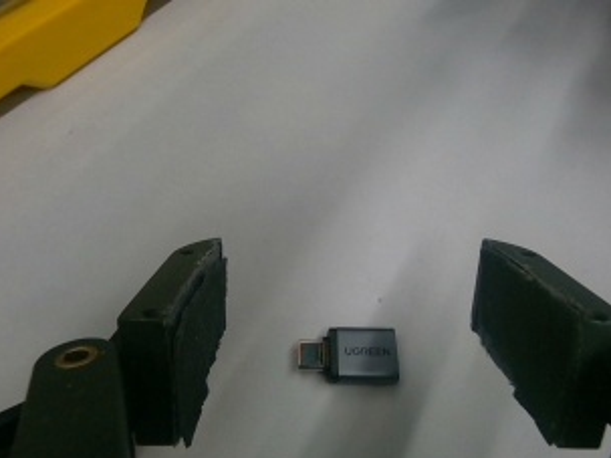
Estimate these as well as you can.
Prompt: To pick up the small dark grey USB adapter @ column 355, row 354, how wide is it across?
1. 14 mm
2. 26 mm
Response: 1. 14 mm

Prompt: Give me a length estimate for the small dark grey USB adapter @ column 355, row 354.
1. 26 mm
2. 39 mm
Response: 1. 26 mm

